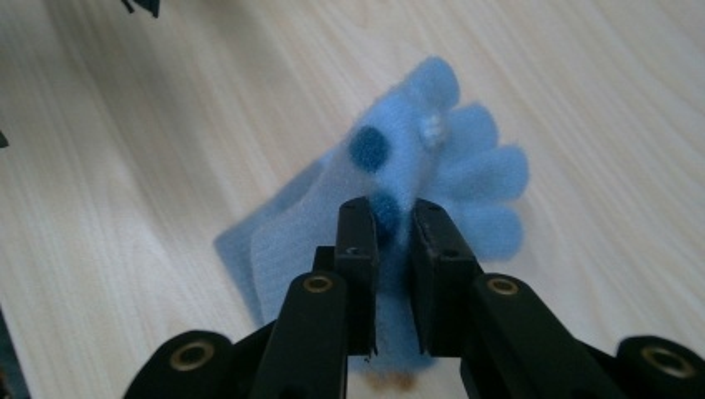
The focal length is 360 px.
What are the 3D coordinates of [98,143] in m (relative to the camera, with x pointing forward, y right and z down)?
(0.195, -0.137, -0.031)

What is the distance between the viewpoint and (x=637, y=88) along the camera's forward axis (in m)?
0.205

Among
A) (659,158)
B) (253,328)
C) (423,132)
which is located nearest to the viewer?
(423,132)

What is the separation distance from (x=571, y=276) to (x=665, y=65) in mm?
141

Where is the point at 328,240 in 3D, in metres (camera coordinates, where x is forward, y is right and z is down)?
(0.098, -0.006, 0.011)

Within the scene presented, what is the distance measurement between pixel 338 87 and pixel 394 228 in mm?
139

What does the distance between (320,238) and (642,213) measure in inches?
7.27

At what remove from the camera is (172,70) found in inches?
8.10

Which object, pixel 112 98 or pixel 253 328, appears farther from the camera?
pixel 112 98

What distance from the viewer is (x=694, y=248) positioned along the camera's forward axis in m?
0.184

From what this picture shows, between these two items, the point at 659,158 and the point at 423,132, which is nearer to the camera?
the point at 423,132

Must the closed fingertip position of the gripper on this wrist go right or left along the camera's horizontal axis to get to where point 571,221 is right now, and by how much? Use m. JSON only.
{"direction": "right", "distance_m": 0.106}

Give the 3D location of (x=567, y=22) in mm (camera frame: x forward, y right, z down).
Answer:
(216, 131, -108)

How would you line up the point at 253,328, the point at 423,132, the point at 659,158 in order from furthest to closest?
1. the point at 659,158
2. the point at 253,328
3. the point at 423,132

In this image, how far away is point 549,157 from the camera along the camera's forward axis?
0.195 m

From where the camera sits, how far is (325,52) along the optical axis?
0.210 meters

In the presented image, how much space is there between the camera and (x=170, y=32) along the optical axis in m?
0.212

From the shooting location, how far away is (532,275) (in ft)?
0.591

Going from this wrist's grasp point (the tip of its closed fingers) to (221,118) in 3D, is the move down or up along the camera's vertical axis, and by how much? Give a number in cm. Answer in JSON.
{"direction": "up", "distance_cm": 5.3}

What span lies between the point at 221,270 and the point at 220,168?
5.3 centimetres

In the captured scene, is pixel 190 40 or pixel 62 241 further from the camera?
pixel 190 40

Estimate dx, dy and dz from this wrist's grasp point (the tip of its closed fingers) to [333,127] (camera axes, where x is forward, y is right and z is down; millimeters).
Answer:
(86, -19, -48)

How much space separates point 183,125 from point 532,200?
192 mm

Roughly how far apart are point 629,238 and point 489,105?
0.100 meters

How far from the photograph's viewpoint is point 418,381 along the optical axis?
16.9 cm

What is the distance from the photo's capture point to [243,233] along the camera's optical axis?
0.184 metres

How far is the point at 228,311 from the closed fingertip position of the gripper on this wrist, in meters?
0.103
